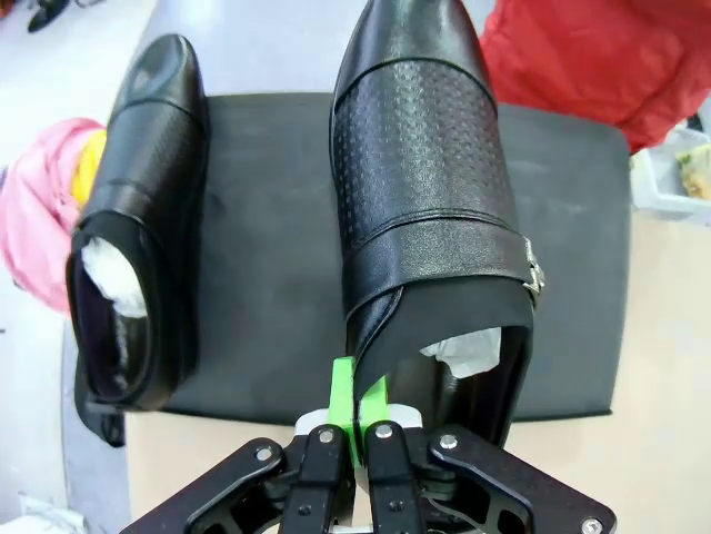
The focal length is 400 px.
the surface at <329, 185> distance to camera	288 millimeters
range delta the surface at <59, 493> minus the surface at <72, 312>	917 millimeters
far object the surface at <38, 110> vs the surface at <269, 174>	The surface at <38, 110>
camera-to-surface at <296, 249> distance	293 millimeters
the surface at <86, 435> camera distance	1194 millimeters
